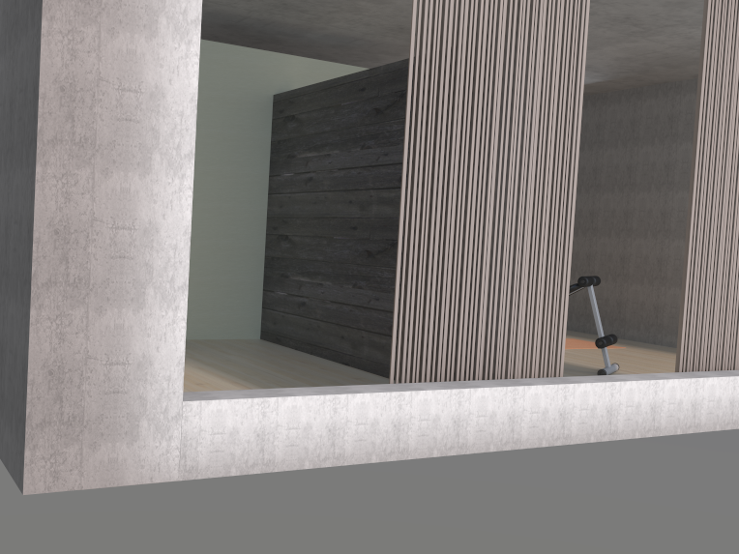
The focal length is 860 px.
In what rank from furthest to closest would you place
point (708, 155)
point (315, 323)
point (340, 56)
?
point (340, 56)
point (315, 323)
point (708, 155)

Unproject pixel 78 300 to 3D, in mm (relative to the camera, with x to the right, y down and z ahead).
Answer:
(-1042, 83, 3030)

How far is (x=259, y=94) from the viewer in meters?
7.40

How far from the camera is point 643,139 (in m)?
9.46

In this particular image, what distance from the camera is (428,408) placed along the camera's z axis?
3.90m

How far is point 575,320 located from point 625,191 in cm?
162

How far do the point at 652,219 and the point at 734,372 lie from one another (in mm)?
4347

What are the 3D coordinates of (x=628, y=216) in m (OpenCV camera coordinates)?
(2.85, -0.67, 9.60)

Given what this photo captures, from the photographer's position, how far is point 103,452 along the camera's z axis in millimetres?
3113

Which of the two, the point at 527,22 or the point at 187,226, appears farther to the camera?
the point at 527,22

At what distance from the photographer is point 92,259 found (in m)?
3.05

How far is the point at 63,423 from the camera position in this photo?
9.94ft

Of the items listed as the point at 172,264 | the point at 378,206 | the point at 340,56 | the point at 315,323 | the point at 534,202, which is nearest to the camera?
the point at 172,264

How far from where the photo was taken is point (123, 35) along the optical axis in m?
3.05

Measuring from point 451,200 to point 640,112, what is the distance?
6104mm

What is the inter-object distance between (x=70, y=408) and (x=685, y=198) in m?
7.46

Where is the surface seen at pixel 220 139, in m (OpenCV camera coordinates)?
(-1.27, -1.16, 7.23)

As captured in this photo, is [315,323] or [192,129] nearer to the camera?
[192,129]

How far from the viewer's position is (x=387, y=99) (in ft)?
19.4

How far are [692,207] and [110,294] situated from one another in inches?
137

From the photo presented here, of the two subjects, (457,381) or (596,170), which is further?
(596,170)

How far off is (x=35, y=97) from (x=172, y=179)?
556 mm

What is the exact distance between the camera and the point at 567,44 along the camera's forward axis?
448 cm
